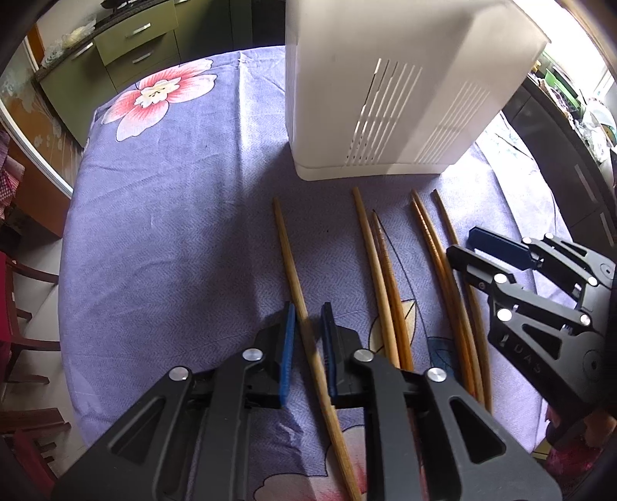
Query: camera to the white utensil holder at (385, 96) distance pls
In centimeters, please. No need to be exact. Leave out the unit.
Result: 9
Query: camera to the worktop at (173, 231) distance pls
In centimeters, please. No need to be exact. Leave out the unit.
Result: 14
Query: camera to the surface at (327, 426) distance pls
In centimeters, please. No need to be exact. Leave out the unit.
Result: 11
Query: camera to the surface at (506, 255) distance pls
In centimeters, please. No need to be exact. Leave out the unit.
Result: 13
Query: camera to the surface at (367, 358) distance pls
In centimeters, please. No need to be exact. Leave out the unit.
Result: 8
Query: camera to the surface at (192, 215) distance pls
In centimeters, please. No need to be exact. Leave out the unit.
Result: 14
